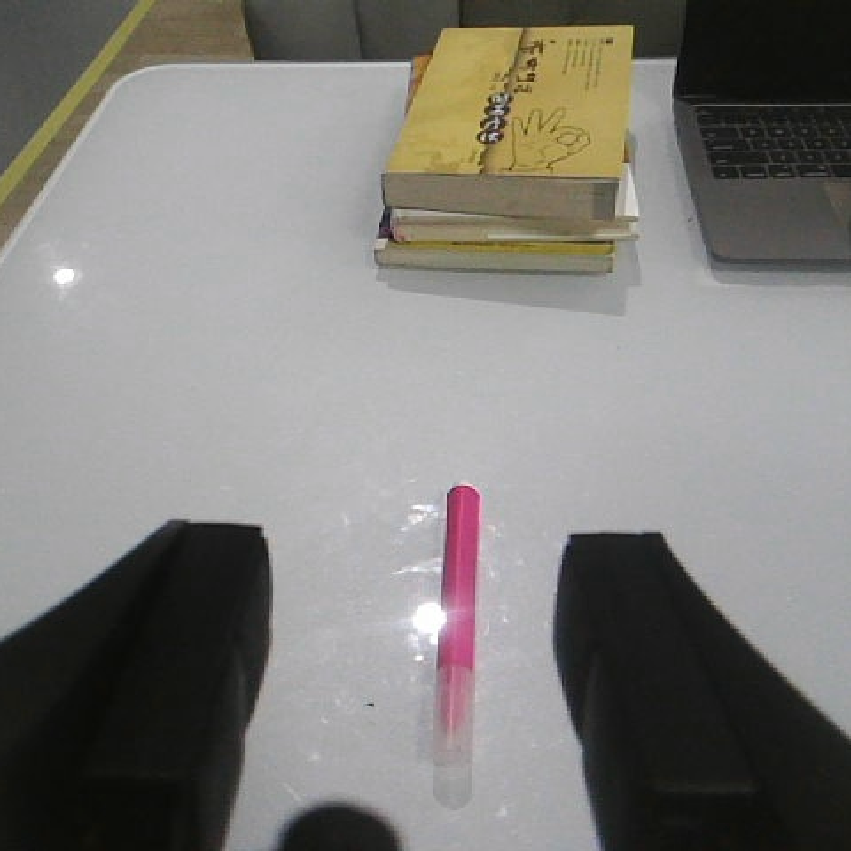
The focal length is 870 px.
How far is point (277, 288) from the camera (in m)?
0.56
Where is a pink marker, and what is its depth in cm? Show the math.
Location: (463, 500)
Edge pixels: (452, 765), (462, 485)
Span in pixels = √((462 - 452)² + (765 - 485)²) = 280 px
Physical span ≈ 12.5 cm
Depth = focal length × physical span / span in pixels = 870 × 12.5 / 280 = 38.8 cm
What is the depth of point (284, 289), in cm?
56.1
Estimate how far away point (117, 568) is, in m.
0.10
